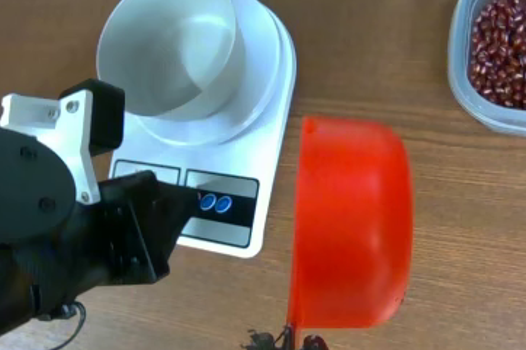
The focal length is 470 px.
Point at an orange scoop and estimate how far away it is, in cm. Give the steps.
Position in the image: (352, 238)
Opposite edges: (346, 327), (360, 122)
Span in the image = √((360 - 346)² + (327 - 122)²) = 205 px
Physical span ≈ 4.5 cm
Distance from the camera = focal length · physical span / span in the image = 470 · 4.5 / 205 = 10.3 cm
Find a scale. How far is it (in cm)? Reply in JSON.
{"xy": [214, 154], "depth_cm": 39.1}
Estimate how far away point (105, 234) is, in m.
0.283
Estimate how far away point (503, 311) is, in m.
0.321
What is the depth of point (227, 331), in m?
0.377
